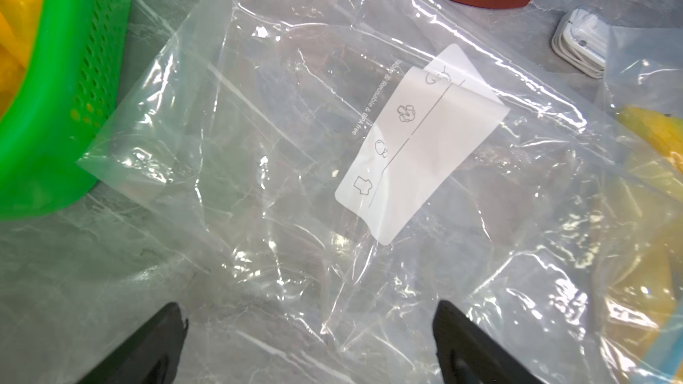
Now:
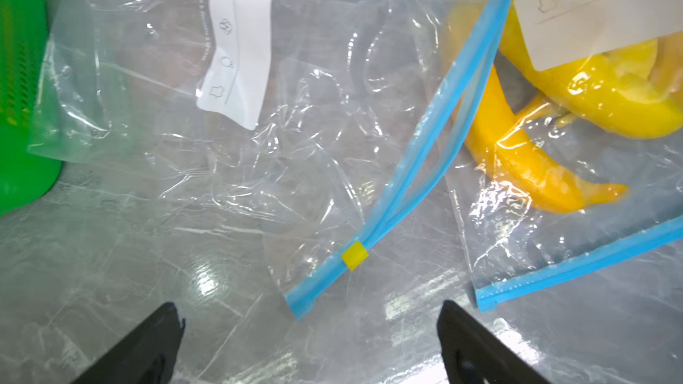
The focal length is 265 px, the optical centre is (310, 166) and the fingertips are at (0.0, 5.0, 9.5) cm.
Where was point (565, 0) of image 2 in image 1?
out of view
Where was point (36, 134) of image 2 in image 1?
[98, 143]
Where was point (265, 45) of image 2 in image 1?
[450, 164]
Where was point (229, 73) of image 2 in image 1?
[380, 164]
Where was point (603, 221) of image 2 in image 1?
out of view
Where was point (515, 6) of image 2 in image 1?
out of view
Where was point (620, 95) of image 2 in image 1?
out of view
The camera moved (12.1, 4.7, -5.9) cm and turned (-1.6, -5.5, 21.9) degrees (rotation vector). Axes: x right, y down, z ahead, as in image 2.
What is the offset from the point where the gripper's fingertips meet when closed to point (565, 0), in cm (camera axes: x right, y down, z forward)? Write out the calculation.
In image 1: out of view, so can't triangulate
Depth ~ 17.1 cm
Right of the camera ~ 16.5 cm
Down from the camera ~ -10.0 cm
Offset = (right, down, depth) - fingertips = (16.5, -10.0, 17.1) - (0.0, 5.0, 9.5) = (16.5, -15.0, 7.6) cm
Between the fingers? no
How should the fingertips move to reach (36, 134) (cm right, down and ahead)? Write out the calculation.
In image 1: (98, 143)
Lens distortion: small
With the camera's turn undone = (98, 143) rotated by (1.6, 5.5, -21.9) degrees = (141, 208)
Parallax in x = 141 - 36 = 105 px
Pixels from centre = 141 - 310 = -169 px
Depth = (focal length * move right - pixels from centre * move ahead) / parallax = (265 * 12.1 - (-169) * (-5.9)) / 105 = (3206.5 - 997.1) / 105 = 2209.4 / 105 = 21.0 cm
Right of the camera ~ -21.8 cm
Down from the camera ~ -2.3 cm
Offset = (right, down, depth) - fingertips = (-21.8, -2.3, 21.0) - (0.0, 5.0, 9.5) = (-21.8, -7.3, 11.5) cm
Between the fingers? no
